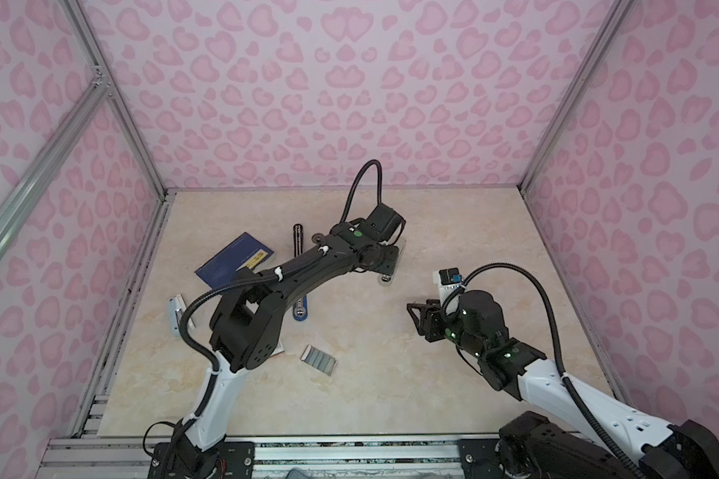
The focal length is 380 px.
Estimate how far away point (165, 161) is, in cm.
117.4
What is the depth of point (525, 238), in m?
1.11
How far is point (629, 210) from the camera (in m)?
0.88
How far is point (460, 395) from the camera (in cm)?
83.5
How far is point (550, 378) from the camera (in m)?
0.56
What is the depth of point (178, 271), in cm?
103.5
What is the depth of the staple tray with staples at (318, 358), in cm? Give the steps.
True size ≈ 8.3 cm
Edge pixels: (301, 350), (334, 367)
Size in pixels = √((334 - 301)² + (367 - 350)²) = 37 px
Depth = focal length · true size / size in pixels = 380 · 8.3 / 37 = 85.2 cm
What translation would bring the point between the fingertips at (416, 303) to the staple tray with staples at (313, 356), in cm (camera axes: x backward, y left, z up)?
-2.4, 23.2, -12.8
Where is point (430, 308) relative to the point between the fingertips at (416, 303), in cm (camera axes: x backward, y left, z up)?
8.9, -0.7, 1.0
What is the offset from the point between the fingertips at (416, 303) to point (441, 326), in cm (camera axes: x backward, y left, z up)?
10.6, -2.4, -2.1
